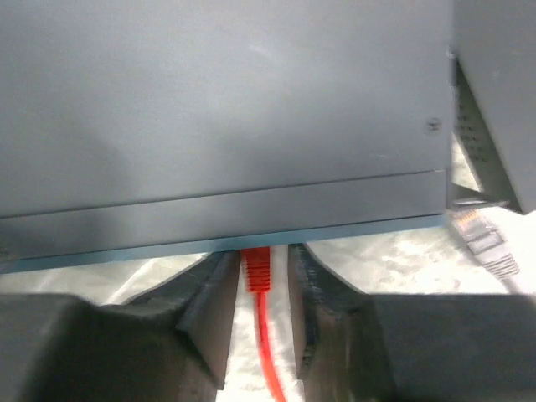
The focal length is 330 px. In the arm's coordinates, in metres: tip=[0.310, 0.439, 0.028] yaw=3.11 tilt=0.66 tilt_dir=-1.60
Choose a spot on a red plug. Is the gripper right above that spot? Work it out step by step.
Red plug: pixel (255, 259)
Spot straight below the gripper: (262, 240)
Error right in the image: about -0.003 m
Error up in the image: about -0.006 m
Image right, in the arm's axes = (cos(yaw), sin(yaw)) = (cos(3.11), sin(3.11)) = (-1.000, 0.032)
Image up, in the arm's axes = (-sin(yaw), cos(yaw)) = (-0.032, -1.000)
Move = error right * image right + error up * image up = -0.003 * (-1.000, 0.032) + (-0.006) * (-0.032, -1.000) = (0.003, 0.006) m
Goal = tip + move = (0.310, 0.439) + (0.003, 0.006) = (0.313, 0.445) m
Distance to move = sqrt(0.003^2 + 0.006^2) = 0.007 m
Lined up (within 0.02 m)? 0.007 < 0.02, so yes
